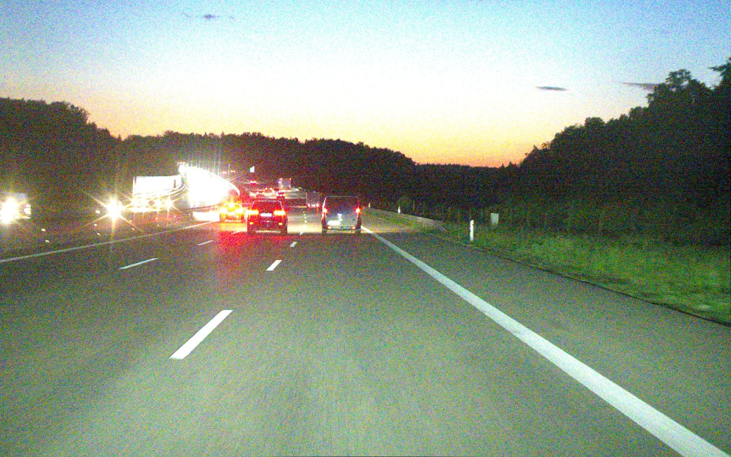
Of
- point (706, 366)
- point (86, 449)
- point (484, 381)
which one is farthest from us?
point (706, 366)

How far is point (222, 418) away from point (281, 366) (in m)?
3.20

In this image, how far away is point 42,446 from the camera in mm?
8351

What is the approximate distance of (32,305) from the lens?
19.7 m

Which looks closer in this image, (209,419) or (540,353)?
(209,419)

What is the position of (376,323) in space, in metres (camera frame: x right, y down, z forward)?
(0.18, 1.32, 17.44)

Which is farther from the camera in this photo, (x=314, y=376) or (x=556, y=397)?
(x=314, y=376)

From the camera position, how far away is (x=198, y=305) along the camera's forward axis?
2013 centimetres

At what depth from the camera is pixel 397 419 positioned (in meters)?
9.56

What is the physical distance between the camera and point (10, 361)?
1279 cm

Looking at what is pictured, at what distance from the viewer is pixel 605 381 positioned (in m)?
11.9

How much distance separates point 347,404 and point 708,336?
25.3 ft

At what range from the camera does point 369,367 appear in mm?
12665

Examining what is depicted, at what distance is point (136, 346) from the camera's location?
14.3 meters

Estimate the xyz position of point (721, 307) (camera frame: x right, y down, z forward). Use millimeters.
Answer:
(6004, 1388, 21856)

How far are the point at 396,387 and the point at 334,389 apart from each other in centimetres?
54

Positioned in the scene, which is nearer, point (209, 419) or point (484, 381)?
point (209, 419)

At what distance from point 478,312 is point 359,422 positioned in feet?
33.9

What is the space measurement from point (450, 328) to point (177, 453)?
897 centimetres

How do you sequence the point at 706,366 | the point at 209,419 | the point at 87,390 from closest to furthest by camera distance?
the point at 209,419 → the point at 87,390 → the point at 706,366

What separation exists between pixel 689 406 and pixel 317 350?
4733 millimetres

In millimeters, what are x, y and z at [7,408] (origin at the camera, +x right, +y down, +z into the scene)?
(-2688, 1382, 9850)

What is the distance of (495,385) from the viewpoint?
11.6 metres
